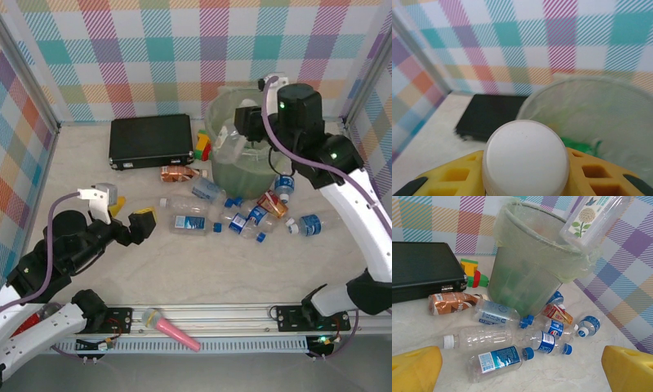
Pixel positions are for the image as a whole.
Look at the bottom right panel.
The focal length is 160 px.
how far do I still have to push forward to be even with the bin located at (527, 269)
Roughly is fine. about 12 in
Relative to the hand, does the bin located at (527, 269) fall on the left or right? right
